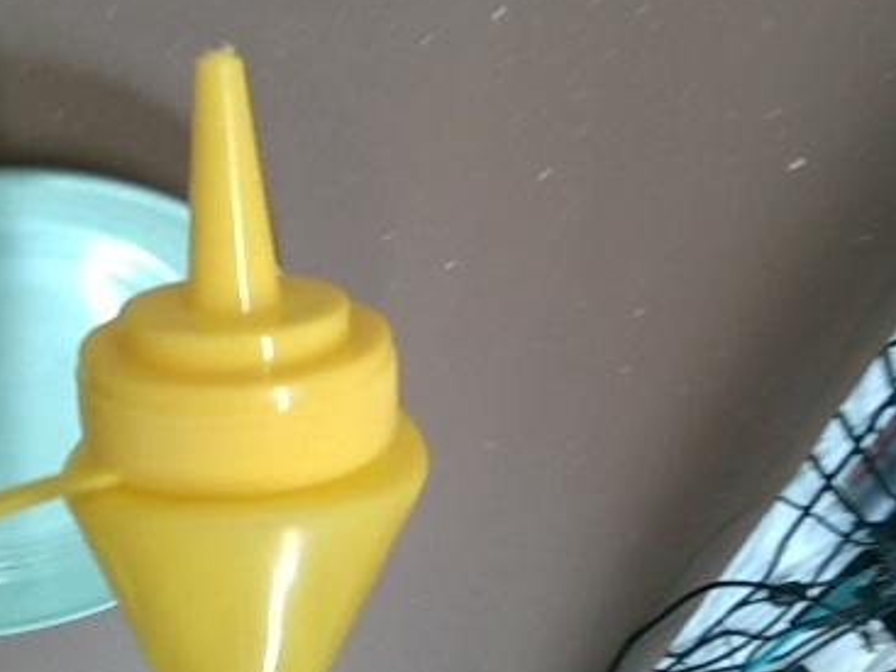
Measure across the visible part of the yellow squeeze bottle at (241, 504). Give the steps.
Real size: about 4.0 cm
Edge pixels: (95, 553), (422, 445)
Size in pixels = sqrt((422 - 95)^2 + (553 - 445)^2) = 344 px
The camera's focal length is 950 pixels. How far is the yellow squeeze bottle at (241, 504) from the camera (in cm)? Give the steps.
Distance from the camera = focal length * real size / size in pixels = 950 * 4.0 / 344 = 11.0 cm
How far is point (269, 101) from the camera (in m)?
0.28
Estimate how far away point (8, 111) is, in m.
0.25
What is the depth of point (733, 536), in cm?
63.2
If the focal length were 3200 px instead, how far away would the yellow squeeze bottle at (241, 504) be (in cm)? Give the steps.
Distance from the camera = focal length * real size / size in pixels = 3200 * 4.0 / 344 = 37.2 cm
